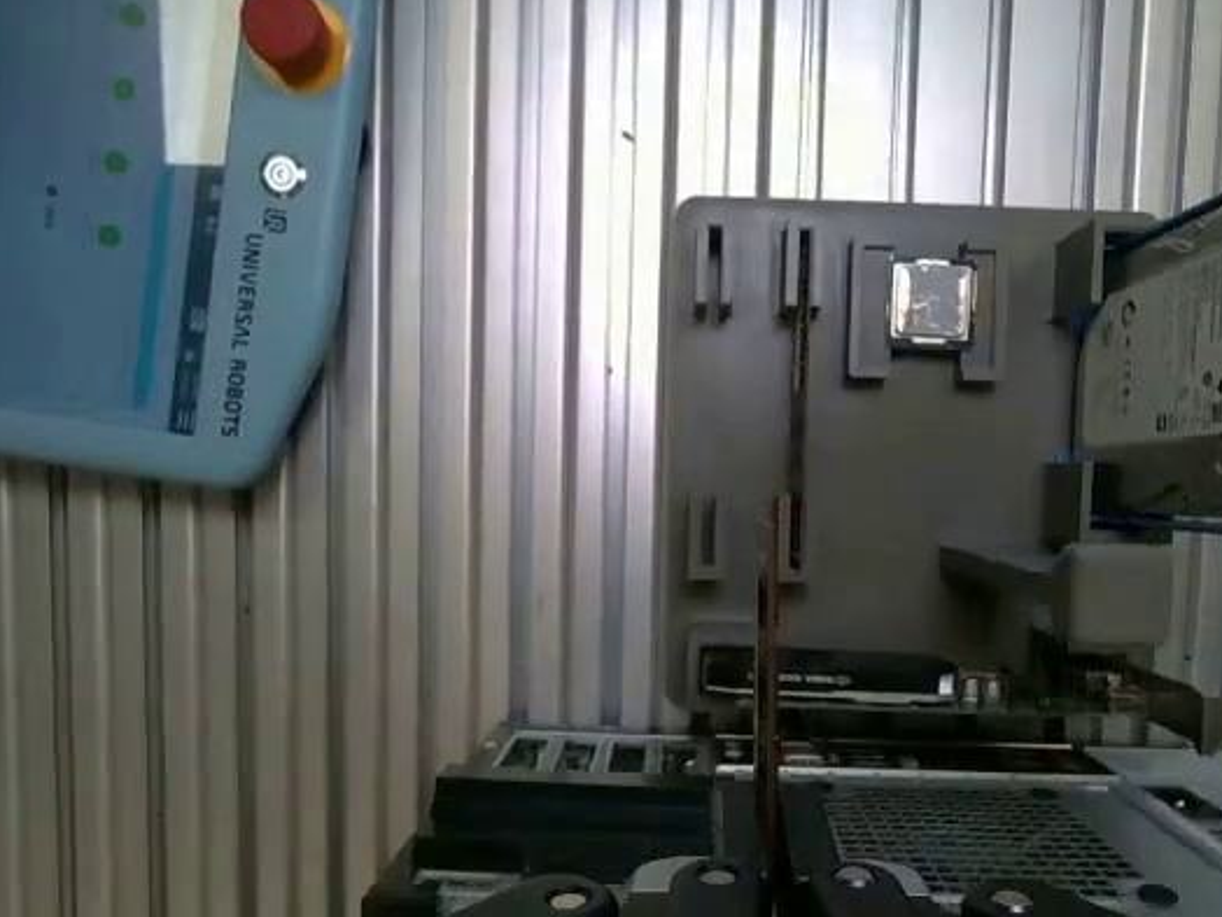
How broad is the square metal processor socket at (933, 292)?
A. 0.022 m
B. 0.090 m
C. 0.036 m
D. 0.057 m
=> C
